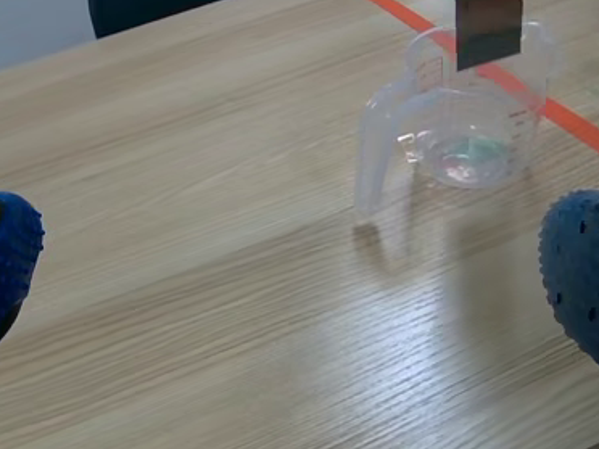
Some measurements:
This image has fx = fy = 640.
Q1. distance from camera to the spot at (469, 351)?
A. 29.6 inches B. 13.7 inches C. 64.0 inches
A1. B

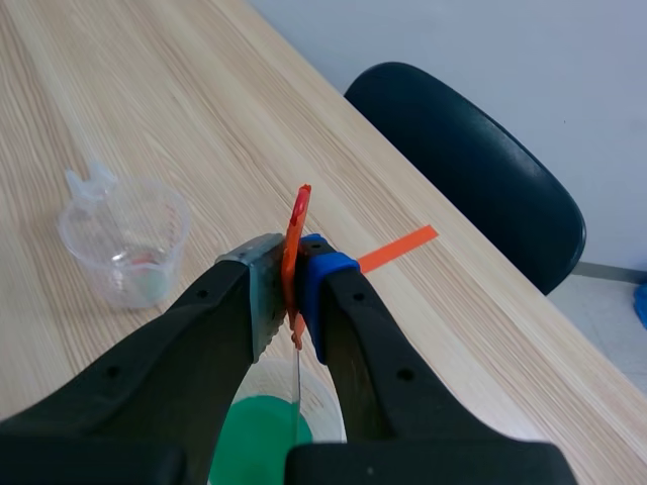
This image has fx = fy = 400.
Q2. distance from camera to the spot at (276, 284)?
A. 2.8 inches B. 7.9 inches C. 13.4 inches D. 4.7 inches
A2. D

